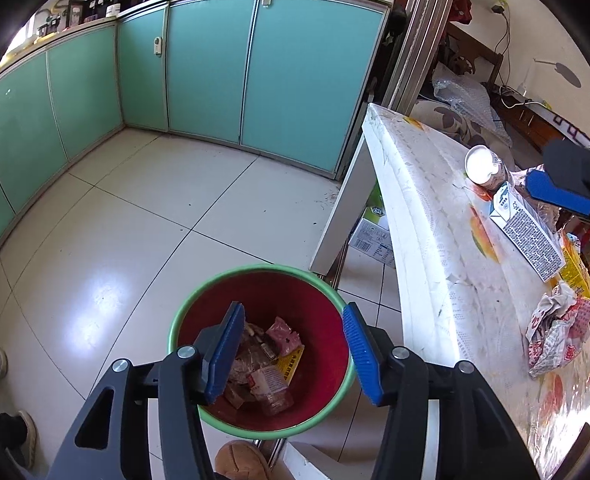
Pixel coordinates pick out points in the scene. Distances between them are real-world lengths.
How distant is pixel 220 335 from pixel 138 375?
38 millimetres

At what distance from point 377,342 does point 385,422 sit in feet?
1.79

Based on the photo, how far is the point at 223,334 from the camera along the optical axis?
0.09 metres

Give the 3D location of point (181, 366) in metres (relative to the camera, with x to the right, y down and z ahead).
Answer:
(-0.038, 0.042, 0.063)

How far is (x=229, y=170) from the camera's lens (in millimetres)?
869

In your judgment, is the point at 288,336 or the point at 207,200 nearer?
the point at 288,336

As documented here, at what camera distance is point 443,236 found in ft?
0.44

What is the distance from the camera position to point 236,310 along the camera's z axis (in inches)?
4.01

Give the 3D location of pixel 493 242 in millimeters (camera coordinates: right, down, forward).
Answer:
(177, 0, 152)

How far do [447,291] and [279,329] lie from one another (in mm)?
359

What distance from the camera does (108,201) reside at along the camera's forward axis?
0.67 m

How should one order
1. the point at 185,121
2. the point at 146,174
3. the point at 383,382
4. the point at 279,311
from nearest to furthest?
the point at 383,382, the point at 279,311, the point at 146,174, the point at 185,121

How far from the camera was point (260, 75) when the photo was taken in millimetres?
681

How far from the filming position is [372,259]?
0.72 metres

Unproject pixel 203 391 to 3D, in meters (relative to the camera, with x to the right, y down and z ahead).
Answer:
(-0.029, 0.048, 0.059)

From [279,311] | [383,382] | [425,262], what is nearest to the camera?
[383,382]

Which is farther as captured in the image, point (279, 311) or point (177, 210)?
point (177, 210)

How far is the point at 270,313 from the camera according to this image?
0.42 metres

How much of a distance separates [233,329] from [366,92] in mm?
818

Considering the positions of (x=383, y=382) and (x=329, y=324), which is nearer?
(x=383, y=382)

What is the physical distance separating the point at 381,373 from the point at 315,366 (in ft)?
1.27

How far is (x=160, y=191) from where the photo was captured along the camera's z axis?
2.431 ft

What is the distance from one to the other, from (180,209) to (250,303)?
485mm
